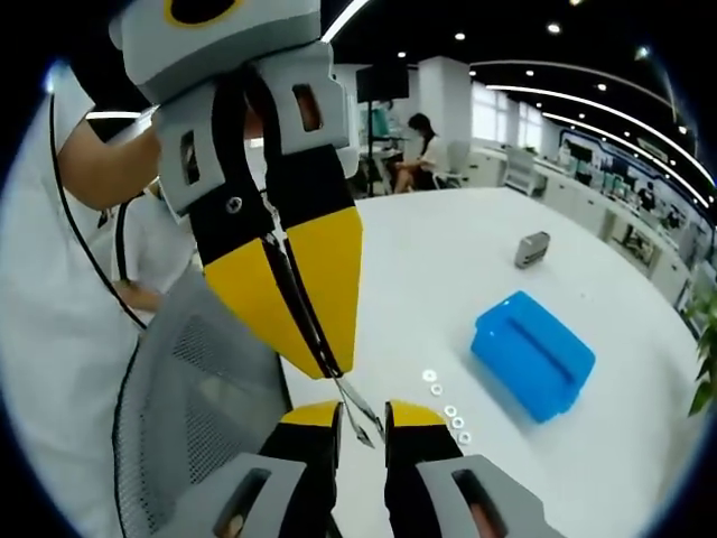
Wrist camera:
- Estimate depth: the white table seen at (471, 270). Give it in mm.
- Approximately 439 millimetres
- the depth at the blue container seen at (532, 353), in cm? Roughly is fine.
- Approximately 27 centimetres
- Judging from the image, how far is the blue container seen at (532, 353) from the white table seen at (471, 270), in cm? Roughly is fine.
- Approximately 21 centimetres
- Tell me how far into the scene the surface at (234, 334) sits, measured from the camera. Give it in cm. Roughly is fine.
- Approximately 27 centimetres
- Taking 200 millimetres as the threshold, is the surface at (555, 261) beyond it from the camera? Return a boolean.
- True
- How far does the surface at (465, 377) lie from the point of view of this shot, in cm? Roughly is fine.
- Approximately 27 centimetres
